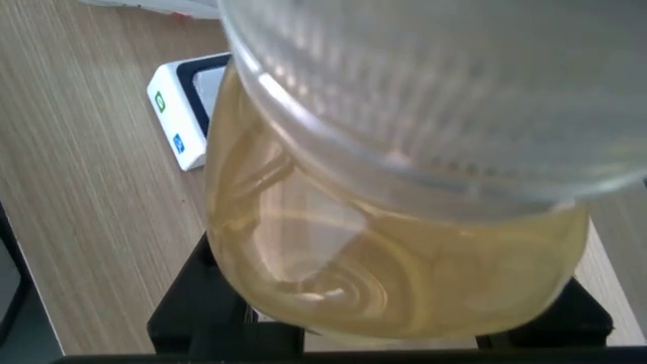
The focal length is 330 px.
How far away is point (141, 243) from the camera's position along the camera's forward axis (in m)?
0.310

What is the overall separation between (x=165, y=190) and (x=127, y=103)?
97 mm

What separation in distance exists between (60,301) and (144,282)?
62 millimetres

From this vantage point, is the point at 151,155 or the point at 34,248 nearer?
the point at 34,248

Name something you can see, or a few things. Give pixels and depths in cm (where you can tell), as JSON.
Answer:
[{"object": "lid", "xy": [435, 91]}, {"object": "scanner", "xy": [186, 112], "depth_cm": 31.0}, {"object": "jar", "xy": [405, 243]}]

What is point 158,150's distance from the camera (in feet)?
1.119

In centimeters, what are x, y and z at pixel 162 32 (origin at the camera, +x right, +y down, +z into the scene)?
(-18.6, -16.8, 37.8)

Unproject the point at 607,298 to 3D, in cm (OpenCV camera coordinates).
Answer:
(22.2, 9.5, 25.3)

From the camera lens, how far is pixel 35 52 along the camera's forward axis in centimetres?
30.2

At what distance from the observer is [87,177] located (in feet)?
0.981

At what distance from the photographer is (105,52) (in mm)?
337

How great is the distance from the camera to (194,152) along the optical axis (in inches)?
12.40

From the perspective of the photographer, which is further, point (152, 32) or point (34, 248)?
point (152, 32)

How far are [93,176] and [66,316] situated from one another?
12.1 centimetres

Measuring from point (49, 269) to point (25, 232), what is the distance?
3.6cm

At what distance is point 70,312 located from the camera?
0.268 metres

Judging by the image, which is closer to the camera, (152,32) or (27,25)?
(27,25)

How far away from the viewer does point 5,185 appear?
0.872 ft
